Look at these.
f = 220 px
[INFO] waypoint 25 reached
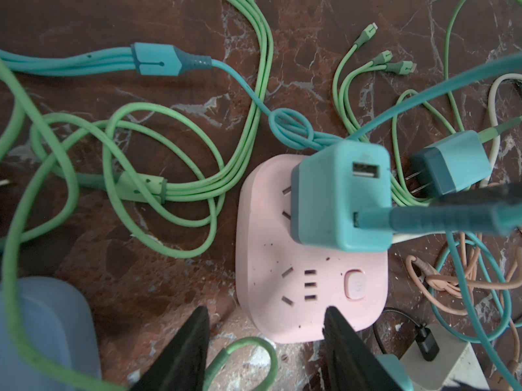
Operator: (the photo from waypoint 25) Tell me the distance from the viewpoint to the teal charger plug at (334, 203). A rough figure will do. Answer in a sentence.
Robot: The camera is 8 cm from the teal charger plug at (334, 203).
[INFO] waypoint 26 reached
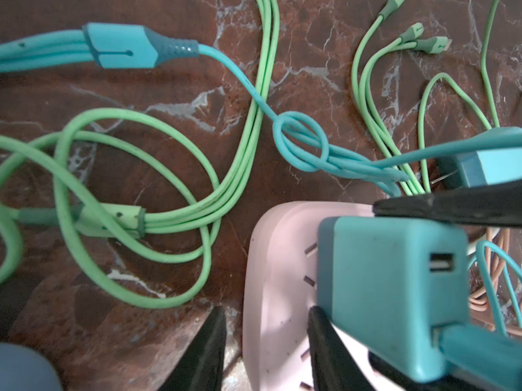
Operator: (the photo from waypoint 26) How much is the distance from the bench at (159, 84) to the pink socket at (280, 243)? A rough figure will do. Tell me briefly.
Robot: Approximately 9 cm.
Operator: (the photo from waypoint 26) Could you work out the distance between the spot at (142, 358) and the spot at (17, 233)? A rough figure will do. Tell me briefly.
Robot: About 7 cm, straight-line.
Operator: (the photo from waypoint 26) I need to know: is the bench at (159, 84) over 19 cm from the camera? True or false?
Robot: False
